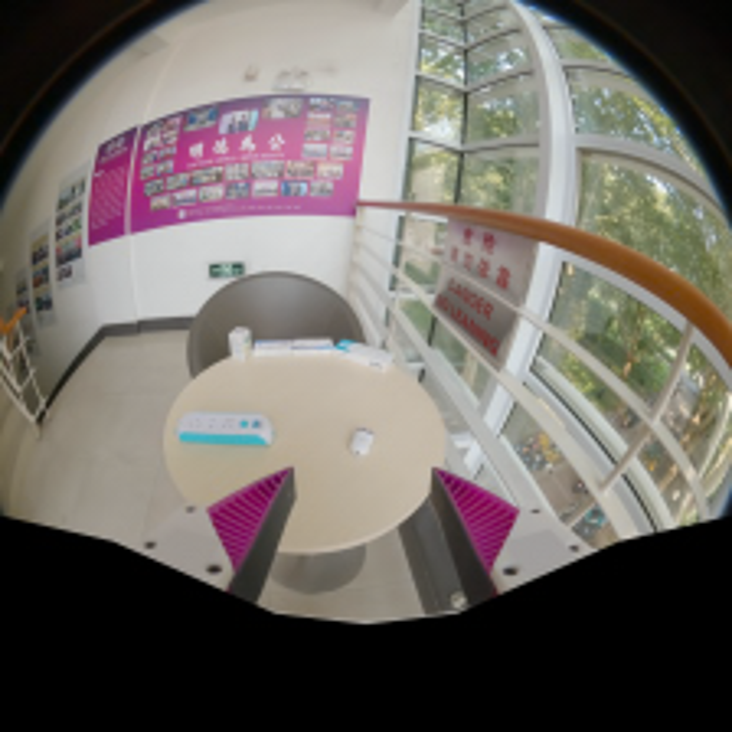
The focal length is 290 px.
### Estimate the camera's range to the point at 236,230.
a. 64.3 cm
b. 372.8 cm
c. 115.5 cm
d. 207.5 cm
d.

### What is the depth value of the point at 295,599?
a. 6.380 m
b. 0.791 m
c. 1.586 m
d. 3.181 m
b.

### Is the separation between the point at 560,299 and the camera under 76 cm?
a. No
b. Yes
a.

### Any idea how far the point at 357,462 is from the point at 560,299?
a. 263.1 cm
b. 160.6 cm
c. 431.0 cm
b.

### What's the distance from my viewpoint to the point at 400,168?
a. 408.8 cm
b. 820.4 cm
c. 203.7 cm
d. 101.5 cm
c.

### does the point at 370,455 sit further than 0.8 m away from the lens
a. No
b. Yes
a.

